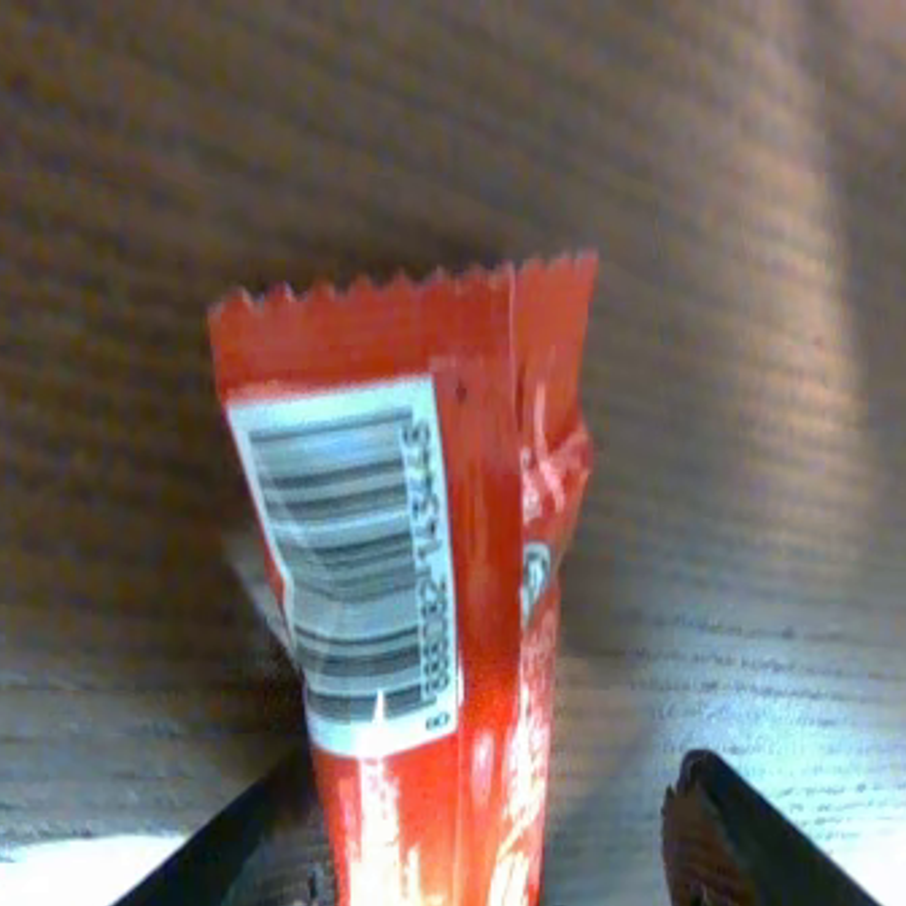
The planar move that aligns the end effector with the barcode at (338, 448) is 1.0 cm to the left and 4.5 cm up.
